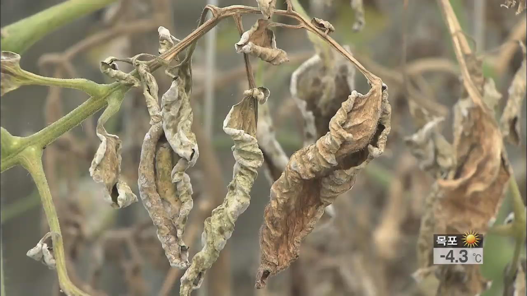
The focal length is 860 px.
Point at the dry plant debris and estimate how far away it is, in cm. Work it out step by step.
Pixel: (322, 177)
Endpoints: (255, 286), (383, 90)
Apparent size = √((383 − 255)² + (286 − 90)²) = 234 px
Actual size ≈ 7.5 cm
Distance = focal length × actual size ÷ apparent size = 860 × 7.5 ÷ 234 = 27.6 cm
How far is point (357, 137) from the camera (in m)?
0.270
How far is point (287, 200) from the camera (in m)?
0.279
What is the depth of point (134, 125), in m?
0.409
